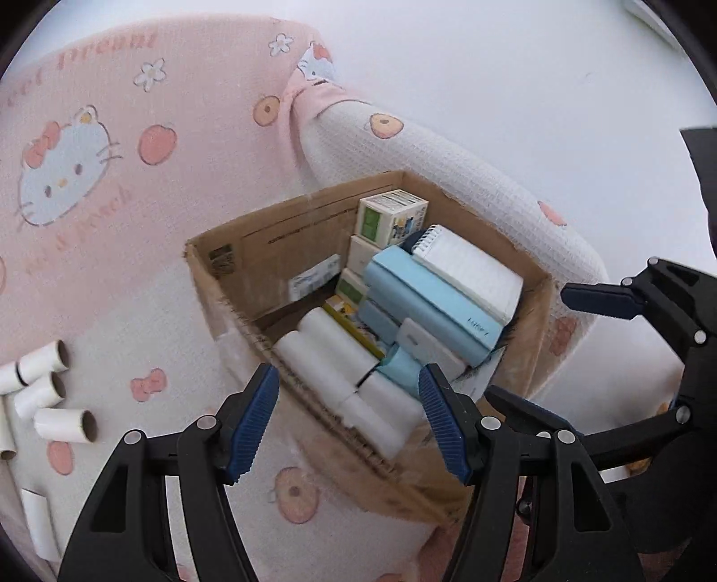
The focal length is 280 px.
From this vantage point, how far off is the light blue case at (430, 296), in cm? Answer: 27 centimetres
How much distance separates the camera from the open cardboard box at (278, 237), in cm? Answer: 25 centimetres
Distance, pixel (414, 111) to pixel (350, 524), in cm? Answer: 62 centimetres
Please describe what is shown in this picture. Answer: A wrist-mounted camera view shows black gripper fingers near an open cardboard box holding white rolls, small boxes and light blue items, set on a pink and white cartoon-cat fabric with more white rolls lying to the left.
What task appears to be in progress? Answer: Packing or unpacking a cardboard box
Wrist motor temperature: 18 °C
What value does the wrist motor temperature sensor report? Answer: The wrist motor temperature sensor reports 18 °C.
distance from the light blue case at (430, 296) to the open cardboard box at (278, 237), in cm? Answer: 16 centimetres
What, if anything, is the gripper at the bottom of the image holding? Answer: The gripper does not appear to be holding anything.
